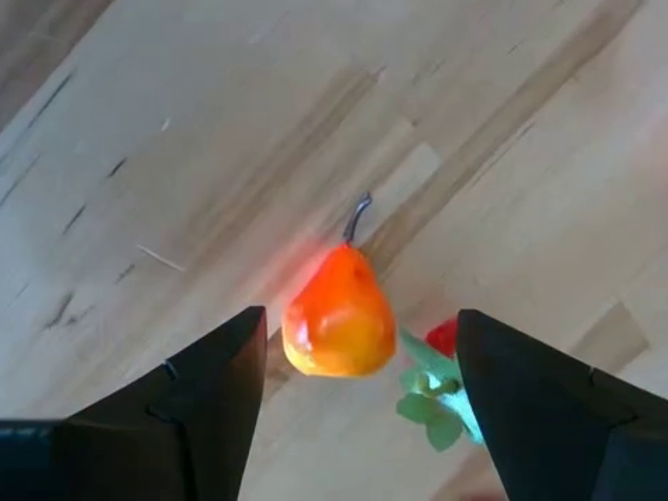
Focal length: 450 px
Prompt: What's the along-axis gap between the gripper tips and the strawberry seen at column 437, row 365 (inches)? Number only.
Response: 0.9

Prompt: how much sideways and how much vertical for the gripper to target the small orange pear seen at column 338, row 319
I need it in inches. Number only. Count left and down as positive.
Response: (0.2, -0.1)

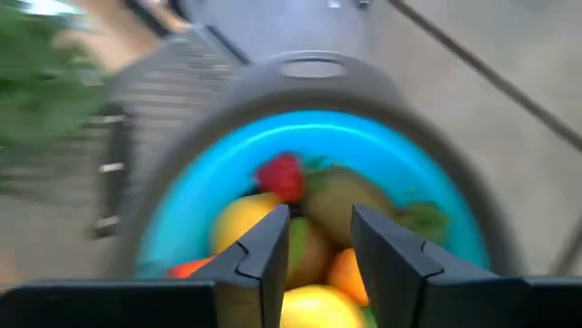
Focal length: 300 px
Prompt: What's the along-axis gap between the gripper tips and the yellow lemon seen at column 238, row 223 (inches)? Number only.
Response: 2.2

Prompt: how much sideways and how much vertical for the gripper to target the yellow lemon seen at column 238, row 223
I need it in inches. Number only. Use signs: + is left and down.
Response: (1.8, 1.5)

